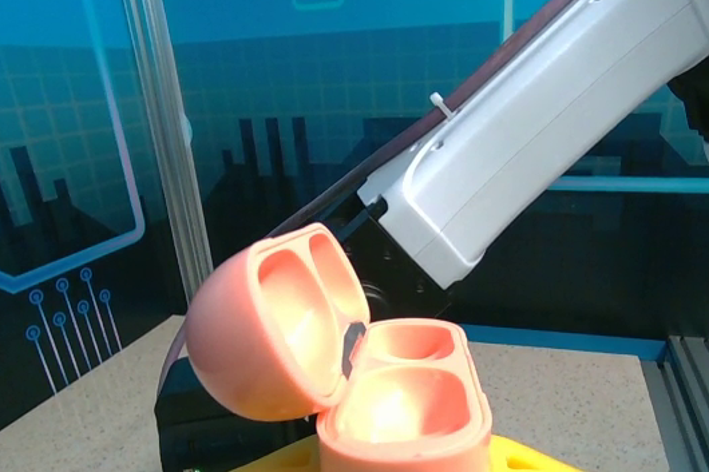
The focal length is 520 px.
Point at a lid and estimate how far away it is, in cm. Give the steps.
Position in the image: (258, 373)
Edges: (241, 253), (319, 410)
Apparent size = √((319 - 241)² + (410 - 253)²) = 175 px
Actual size ≈ 2.1 cm
Depth = focal length · actual size / apparent size = 520 · 2.1 / 175 = 6.2 cm
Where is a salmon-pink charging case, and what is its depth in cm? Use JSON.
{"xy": [397, 372], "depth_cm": 7.4}
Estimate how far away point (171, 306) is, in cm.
84.1
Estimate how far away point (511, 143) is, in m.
0.23
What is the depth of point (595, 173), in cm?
65.4
